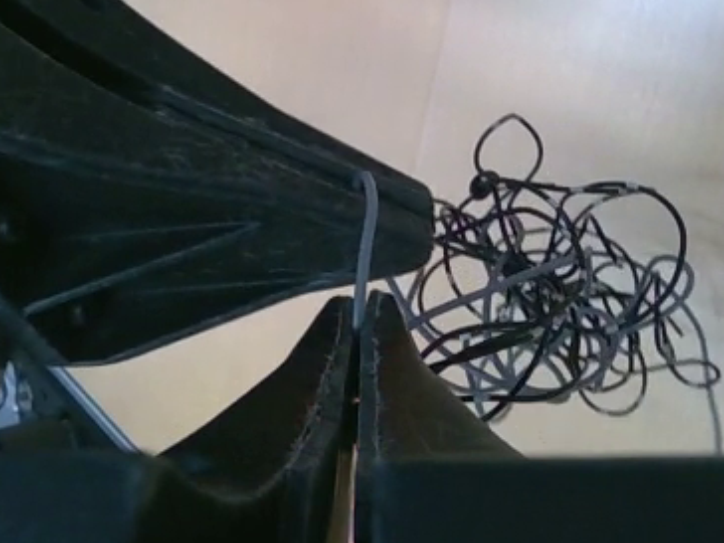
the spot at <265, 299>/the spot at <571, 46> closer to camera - the spot at <265, 299>
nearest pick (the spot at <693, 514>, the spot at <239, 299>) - the spot at <693, 514>
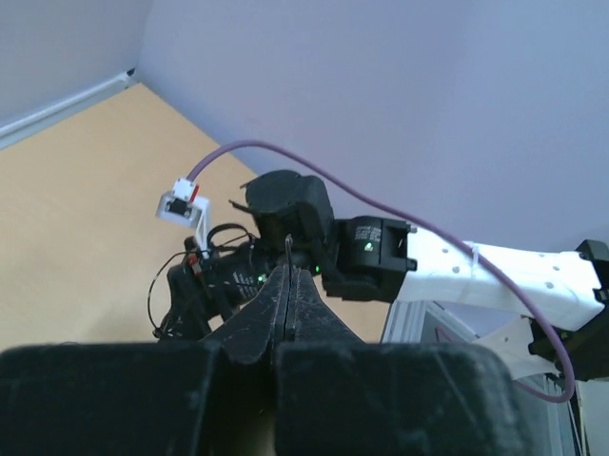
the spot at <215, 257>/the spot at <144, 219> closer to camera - the spot at <215, 257>
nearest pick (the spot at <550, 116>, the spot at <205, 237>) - the spot at <205, 237>
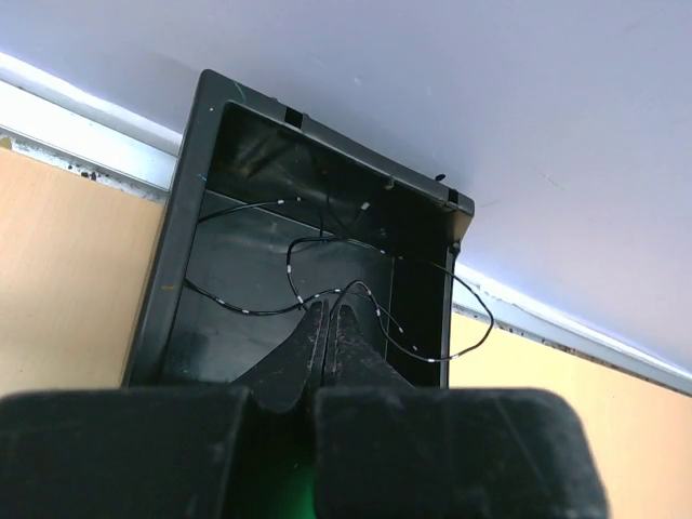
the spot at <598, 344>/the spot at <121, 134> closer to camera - the spot at <121, 134>
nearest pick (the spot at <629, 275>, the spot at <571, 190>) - the spot at <571, 190>
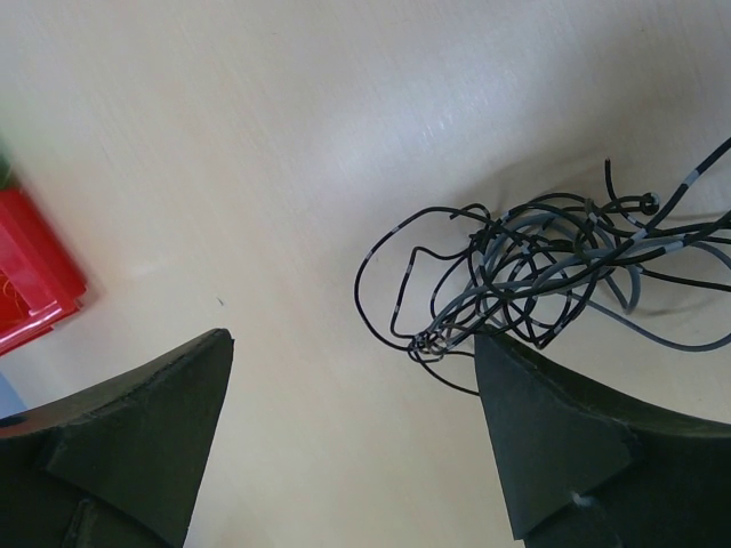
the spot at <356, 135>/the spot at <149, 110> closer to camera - the spot at <356, 135>
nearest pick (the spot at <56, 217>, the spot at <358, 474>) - the spot at <358, 474>
